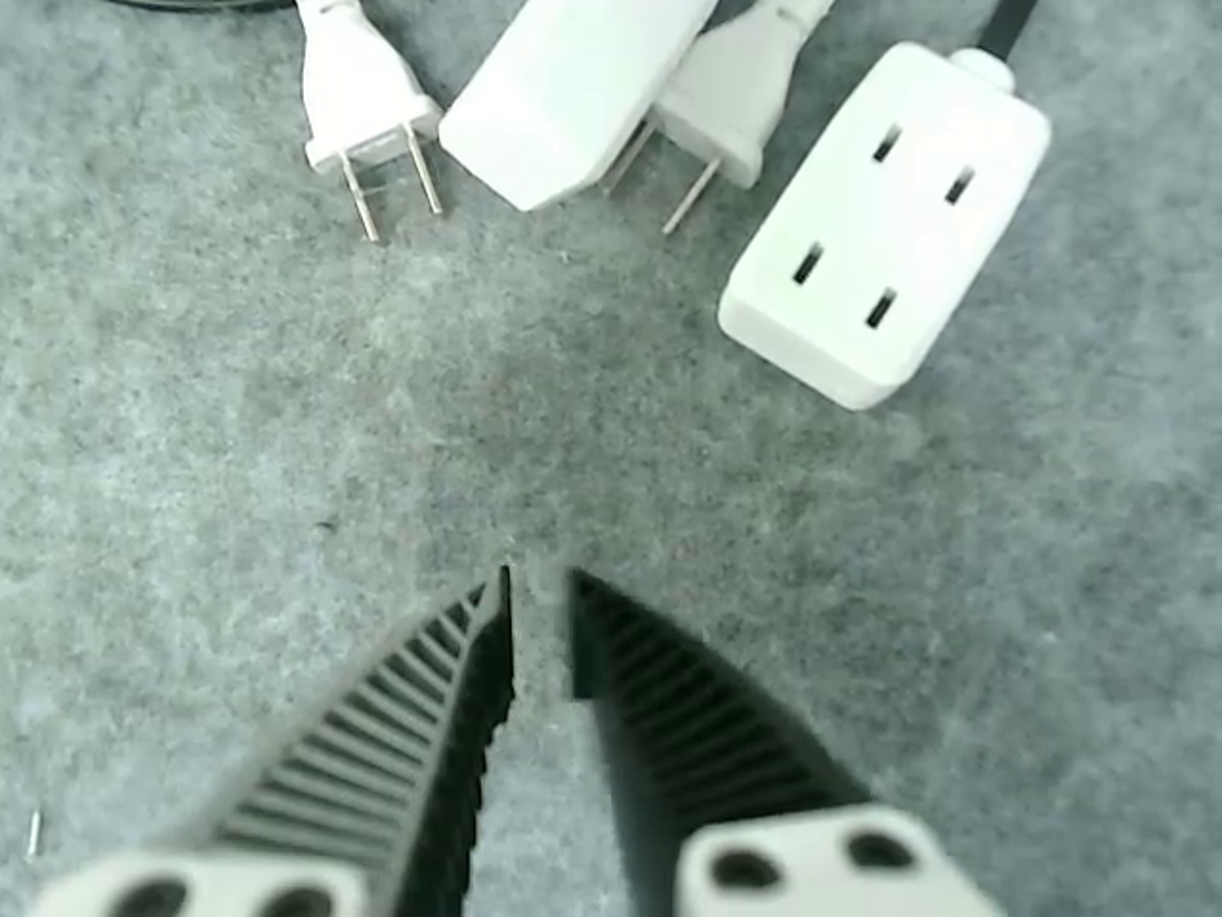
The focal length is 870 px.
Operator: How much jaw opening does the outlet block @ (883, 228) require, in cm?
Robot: 2.4 cm
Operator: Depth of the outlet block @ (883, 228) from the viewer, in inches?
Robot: 4.0 in
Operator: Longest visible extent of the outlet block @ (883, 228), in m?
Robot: 0.052 m
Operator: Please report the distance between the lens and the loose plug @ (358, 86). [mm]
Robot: 118 mm
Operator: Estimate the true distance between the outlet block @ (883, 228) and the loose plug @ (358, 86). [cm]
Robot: 7.1 cm
